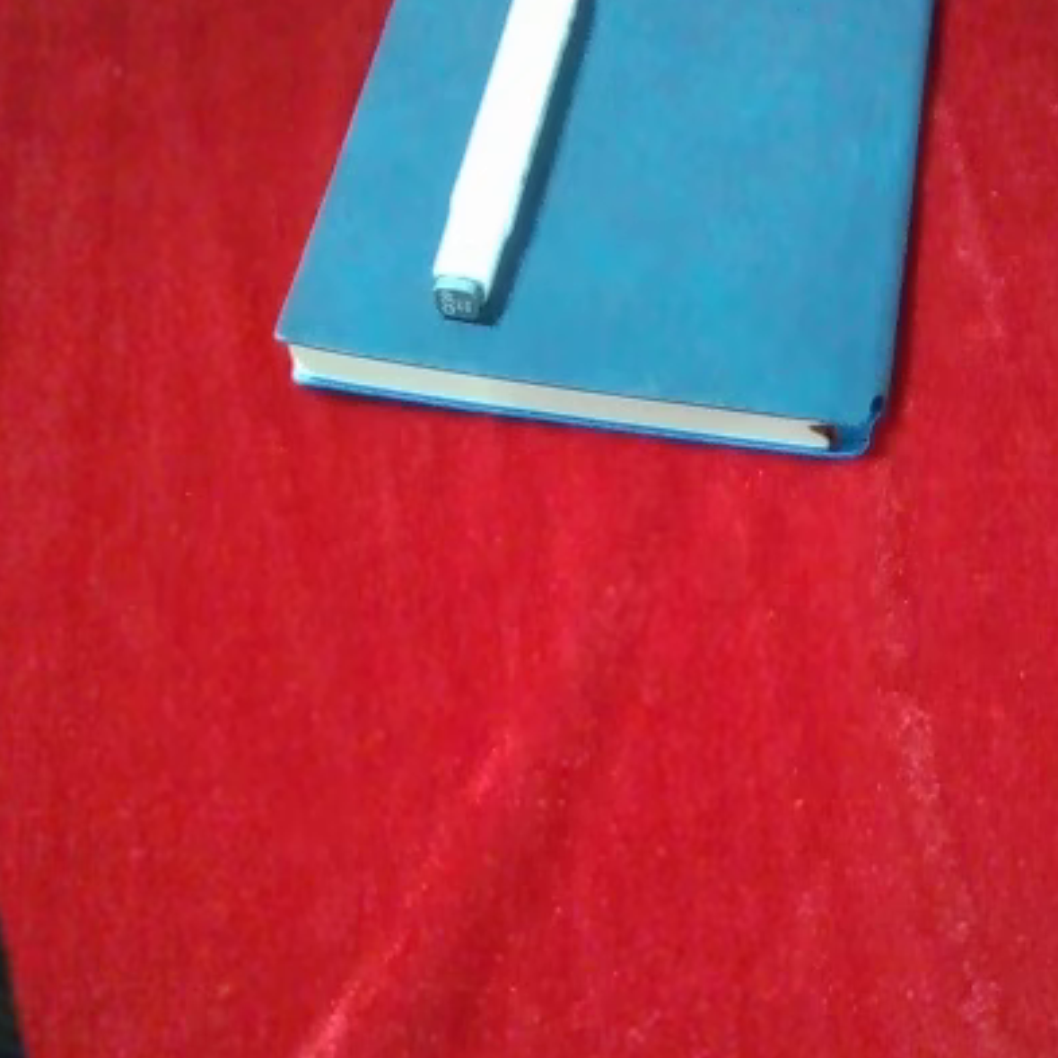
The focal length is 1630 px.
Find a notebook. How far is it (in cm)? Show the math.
Pixel: (722, 211)
Edge pixels: (349, 135), (911, 202)
Span in pixels = √((911 - 349)² + (202 - 135)²) = 566 px
Physical span ≈ 15.6 cm
Depth = focal length × physical span / span in pixels = 1630 × 15.6 / 566 = 44.9 cm
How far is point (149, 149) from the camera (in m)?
0.482
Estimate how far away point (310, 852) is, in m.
0.369
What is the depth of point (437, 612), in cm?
40.0
